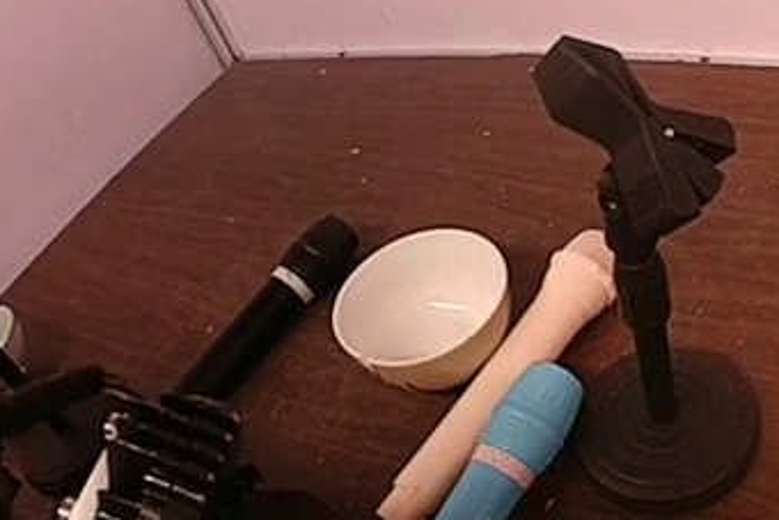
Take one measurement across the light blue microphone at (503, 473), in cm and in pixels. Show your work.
Real span: about 3.4 cm
Edges: (475, 454), (526, 489)
Span in pixels = sqrt((526 - 475)^2 + (489 - 454)^2) = 62 px
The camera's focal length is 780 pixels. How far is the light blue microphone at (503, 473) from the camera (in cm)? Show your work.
Depth = focal length * real span / span in pixels = 780 * 3.4 / 62 = 42.8 cm
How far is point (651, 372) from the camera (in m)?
0.381
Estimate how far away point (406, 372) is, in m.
0.462
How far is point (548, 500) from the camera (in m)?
0.426
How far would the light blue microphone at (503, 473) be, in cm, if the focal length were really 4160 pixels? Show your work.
Depth = focal length * real span / span in pixels = 4160 * 3.4 / 62 = 228.1 cm
